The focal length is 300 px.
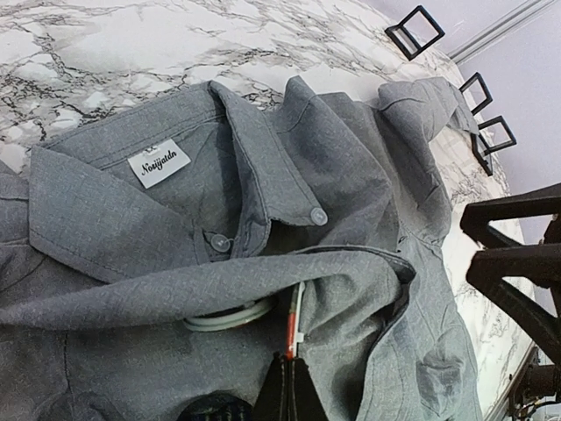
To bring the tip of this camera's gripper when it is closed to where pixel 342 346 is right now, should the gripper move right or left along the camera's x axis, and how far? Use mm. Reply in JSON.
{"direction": "right", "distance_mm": 24}

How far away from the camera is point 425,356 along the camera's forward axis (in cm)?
22.9

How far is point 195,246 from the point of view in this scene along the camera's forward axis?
0.505 feet

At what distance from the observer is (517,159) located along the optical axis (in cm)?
55.2

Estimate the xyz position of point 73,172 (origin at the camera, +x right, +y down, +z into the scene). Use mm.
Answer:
(-98, -20, 111)

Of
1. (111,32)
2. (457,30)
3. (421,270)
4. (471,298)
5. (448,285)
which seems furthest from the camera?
(457,30)

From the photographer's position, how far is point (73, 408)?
96mm

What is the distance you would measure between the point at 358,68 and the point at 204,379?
35.2 cm

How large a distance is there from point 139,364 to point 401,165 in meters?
0.282

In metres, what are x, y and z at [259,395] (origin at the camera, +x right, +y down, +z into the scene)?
(-0.007, 0.048, 0.069)

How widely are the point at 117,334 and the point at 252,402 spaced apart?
77mm

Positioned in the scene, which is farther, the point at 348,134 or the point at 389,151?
the point at 389,151

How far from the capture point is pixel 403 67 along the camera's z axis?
404 mm

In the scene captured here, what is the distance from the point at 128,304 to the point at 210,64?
0.641ft

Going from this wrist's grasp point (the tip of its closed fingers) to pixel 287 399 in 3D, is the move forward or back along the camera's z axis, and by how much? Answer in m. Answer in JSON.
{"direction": "back", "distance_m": 0.022}

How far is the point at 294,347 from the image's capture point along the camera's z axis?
0.301 feet

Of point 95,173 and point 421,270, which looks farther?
point 421,270

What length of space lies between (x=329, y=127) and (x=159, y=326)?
0.167 metres

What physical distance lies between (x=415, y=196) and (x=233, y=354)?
0.234 metres

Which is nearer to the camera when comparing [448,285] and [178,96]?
[178,96]

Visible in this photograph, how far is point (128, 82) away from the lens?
0.171 meters

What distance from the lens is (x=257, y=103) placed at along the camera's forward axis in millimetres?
224

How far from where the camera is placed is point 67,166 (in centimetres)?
10.9

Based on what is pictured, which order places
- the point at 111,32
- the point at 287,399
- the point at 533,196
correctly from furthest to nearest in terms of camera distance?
the point at 111,32 → the point at 533,196 → the point at 287,399

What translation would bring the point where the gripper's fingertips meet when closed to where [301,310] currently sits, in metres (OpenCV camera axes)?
(0.005, -0.018, 0.012)

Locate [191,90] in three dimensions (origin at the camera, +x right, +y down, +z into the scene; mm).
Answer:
(-66, -88, 187)

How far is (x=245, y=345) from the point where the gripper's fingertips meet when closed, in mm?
57
